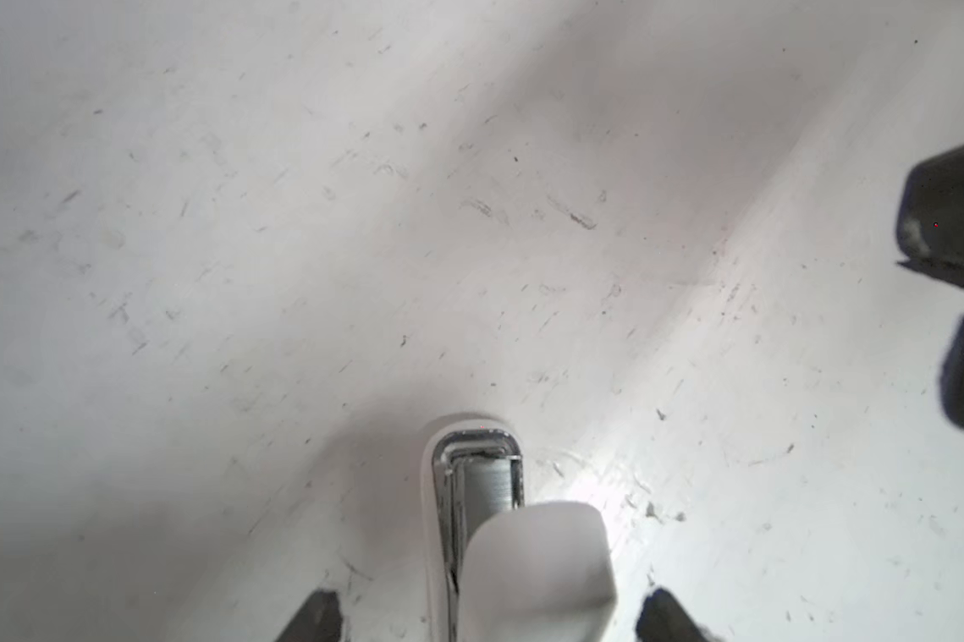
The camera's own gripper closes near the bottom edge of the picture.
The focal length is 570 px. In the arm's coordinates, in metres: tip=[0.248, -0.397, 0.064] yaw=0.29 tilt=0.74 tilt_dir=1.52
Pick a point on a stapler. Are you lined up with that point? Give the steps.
Stapler: at (527, 641)
Spot straight below the gripper: (421, 559)
Gap right in the image ≈ 0.008 m
Gap up in the image ≈ -0.004 m
Image right, in the arm's axes = (cos(yaw), sin(yaw)) = (cos(0.29), sin(0.29)) = (0.958, 0.286)
Image up, in the arm's axes = (-sin(yaw), cos(yaw)) = (-0.286, 0.958)
Move = gap right × image right + gap up × image up = 0.008 × (0.958, 0.286) + (-0.004) × (-0.286, 0.958) = (0.009, -0.002) m
Goal = tip + move = (0.248, -0.397) + (0.009, -0.002) = (0.257, -0.399) m
Distance to move = √(0.009² + (-0.002)²) = 0.009 m
Lined up (within 0.02 m)? 0.009 < 0.02, so yes
